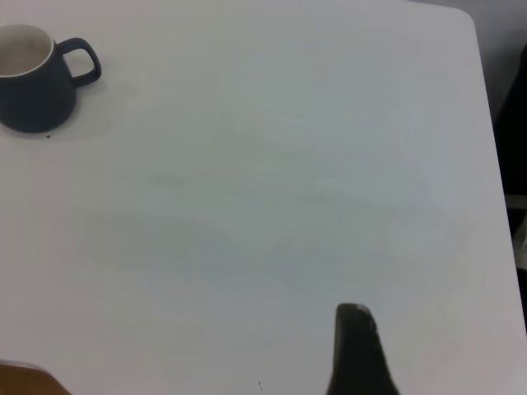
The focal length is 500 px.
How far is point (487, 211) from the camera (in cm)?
55.5
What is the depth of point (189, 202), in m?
0.529
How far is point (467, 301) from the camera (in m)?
0.501
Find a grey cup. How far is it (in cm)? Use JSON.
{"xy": [33, 82], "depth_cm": 49.2}
